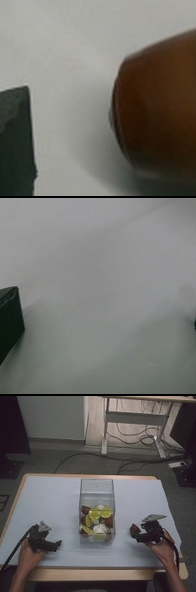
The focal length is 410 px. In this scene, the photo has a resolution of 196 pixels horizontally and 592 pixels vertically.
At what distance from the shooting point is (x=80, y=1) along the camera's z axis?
0.171 m

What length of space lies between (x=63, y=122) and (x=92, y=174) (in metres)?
0.022

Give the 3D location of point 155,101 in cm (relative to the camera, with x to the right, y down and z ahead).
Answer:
(1.6, 0.1, 11.1)

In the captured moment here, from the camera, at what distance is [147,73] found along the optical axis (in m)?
0.113

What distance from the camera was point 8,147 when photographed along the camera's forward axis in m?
0.083

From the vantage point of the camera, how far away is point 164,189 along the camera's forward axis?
137 millimetres

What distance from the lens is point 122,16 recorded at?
0.546ft

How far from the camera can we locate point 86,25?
166 millimetres

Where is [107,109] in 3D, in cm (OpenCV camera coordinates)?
(0.4, 0.4, 15.1)

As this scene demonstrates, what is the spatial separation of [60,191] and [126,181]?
22 mm

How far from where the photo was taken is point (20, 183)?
8.9 centimetres

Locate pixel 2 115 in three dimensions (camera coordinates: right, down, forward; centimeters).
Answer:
(-1.9, 0.3, 8.6)

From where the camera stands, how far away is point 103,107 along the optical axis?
0.151m

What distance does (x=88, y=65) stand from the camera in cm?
15.8
